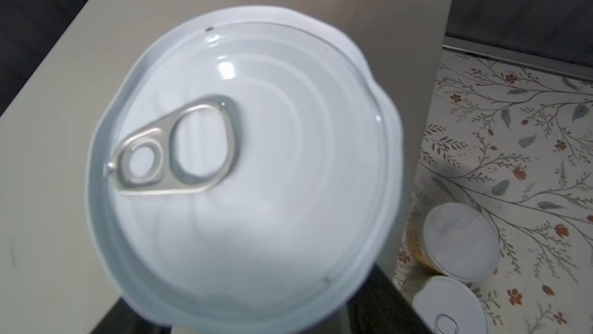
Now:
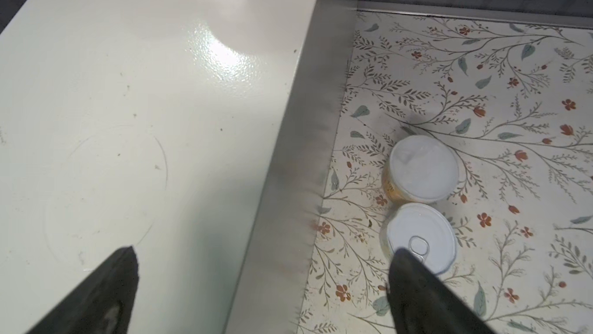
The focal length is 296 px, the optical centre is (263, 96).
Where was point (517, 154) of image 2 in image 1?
[558, 228]
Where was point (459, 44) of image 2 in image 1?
[504, 93]
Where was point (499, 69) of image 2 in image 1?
[546, 128]
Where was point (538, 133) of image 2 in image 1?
[583, 208]
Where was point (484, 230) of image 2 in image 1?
[513, 308]
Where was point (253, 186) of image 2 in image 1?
out of view
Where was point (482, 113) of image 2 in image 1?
[522, 175]
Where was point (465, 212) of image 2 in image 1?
[494, 285]
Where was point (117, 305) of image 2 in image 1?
on the gripper
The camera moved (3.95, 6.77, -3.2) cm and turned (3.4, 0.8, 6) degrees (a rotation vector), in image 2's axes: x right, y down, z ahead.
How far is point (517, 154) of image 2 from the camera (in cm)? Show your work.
Same point in image 1: (558, 228)
Lens distortion: small, but non-square pixels can throw off triangulation
Estimated depth: about 41.7 cm
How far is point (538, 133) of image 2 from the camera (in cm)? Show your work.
Same point in image 1: (583, 208)
Lens distortion: small, but non-square pixels can throw off triangulation
Estimated depth: about 42.3 cm
